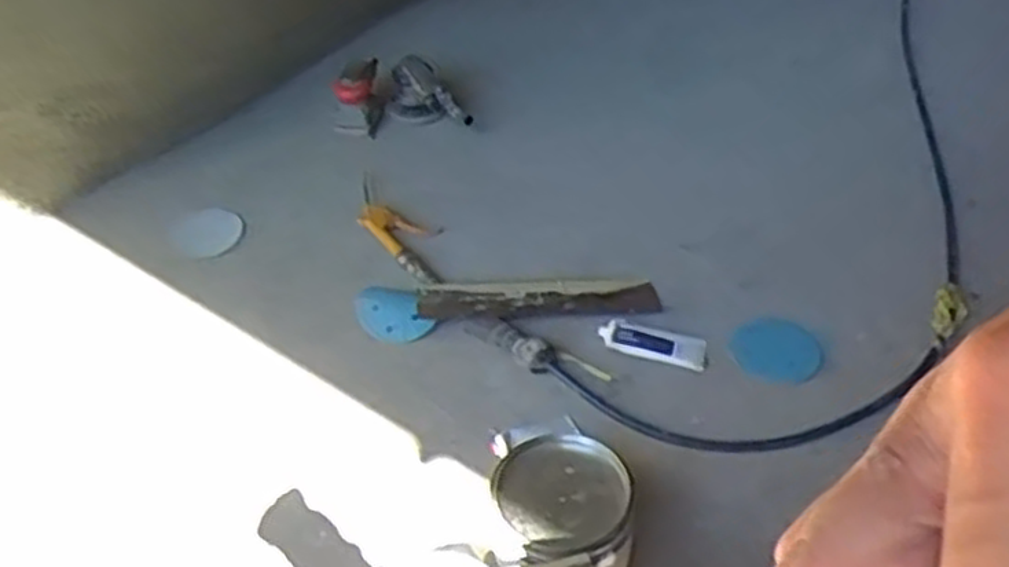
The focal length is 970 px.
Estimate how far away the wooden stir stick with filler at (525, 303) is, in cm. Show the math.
Edge pixels: (417, 303), (658, 295)
Real size ~ 34.0 cm
Size in the image = sqrt((658 - 417)**2 + (303 - 295)**2) = 241 px
Distance = focal length * real size / size in the image = 970 * 34.0 / 241 = 136.8 cm
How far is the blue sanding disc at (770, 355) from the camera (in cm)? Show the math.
Edge pixels: (728, 343), (823, 356)
Real size ~ 13.0 cm
Size in the image = sqrt((823 - 728)**2 + (356 - 343)**2) = 96 px
Distance = focal length * real size / size in the image = 970 * 13.0 / 96 = 131.4 cm
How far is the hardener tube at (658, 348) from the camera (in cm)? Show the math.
Edge pixels: (597, 331), (706, 357)
Real size ~ 15.1 cm
Size in the image = sqrt((706 - 597)**2 + (357 - 331)**2) = 112 px
Distance = focal length * real size / size in the image = 970 * 15.1 / 112 = 130.8 cm
